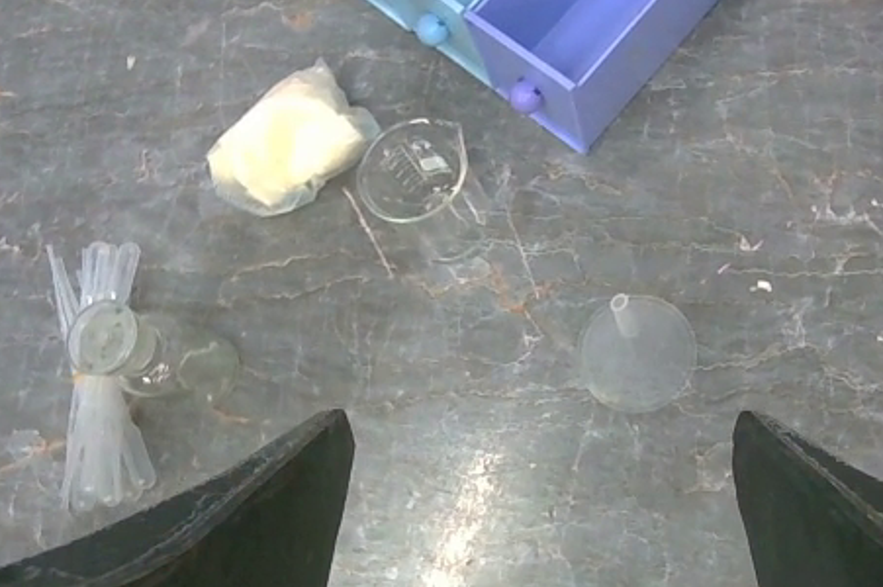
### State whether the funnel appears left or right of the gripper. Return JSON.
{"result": "right"}

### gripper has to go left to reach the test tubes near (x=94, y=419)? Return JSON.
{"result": true}

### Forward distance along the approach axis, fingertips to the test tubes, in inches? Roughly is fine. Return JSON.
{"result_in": 6}

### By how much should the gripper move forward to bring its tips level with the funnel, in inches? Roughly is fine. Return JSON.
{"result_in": 7}

